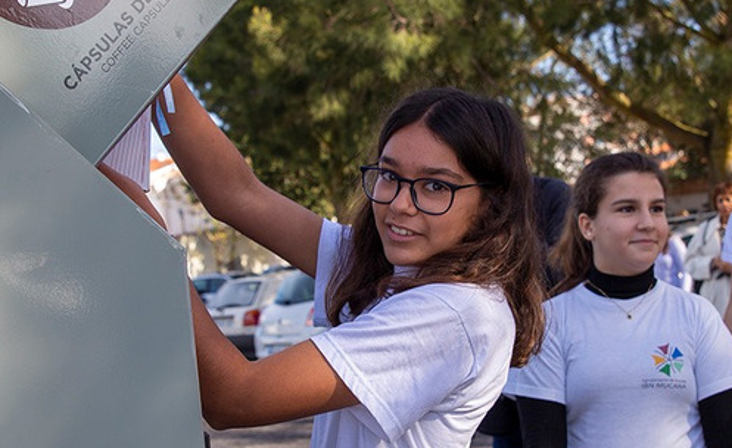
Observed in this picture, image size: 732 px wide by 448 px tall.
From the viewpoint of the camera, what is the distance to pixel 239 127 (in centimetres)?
1777

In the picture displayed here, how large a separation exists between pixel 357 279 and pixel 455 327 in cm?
31

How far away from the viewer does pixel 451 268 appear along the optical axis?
1.71m

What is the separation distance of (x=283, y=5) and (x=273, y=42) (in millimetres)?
522

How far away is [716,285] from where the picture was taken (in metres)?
6.68

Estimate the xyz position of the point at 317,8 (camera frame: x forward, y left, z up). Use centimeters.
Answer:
(1435, 63, 281)

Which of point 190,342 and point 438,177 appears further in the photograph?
point 438,177

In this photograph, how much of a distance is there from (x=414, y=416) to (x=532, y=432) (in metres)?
1.41

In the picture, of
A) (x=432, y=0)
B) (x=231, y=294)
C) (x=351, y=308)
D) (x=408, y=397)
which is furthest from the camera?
(x=231, y=294)

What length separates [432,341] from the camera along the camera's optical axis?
62.3 inches

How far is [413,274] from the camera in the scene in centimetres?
174

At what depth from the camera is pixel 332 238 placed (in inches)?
80.0

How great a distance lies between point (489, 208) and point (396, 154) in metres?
0.18

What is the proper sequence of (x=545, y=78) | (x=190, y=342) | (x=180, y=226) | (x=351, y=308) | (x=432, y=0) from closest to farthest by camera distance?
(x=190, y=342)
(x=351, y=308)
(x=432, y=0)
(x=545, y=78)
(x=180, y=226)

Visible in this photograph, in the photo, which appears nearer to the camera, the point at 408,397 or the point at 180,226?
the point at 408,397

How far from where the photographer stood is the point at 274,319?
14642 mm

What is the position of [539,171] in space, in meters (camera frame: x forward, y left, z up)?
(15.05, -2.37, 0.71)

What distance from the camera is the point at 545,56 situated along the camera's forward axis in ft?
52.0

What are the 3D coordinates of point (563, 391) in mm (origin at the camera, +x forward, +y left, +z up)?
(3000, -532, -451)

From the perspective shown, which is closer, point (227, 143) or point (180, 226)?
point (227, 143)

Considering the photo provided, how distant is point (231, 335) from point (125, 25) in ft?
53.6

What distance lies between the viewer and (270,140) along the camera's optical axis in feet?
57.9

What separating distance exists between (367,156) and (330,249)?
0.76ft
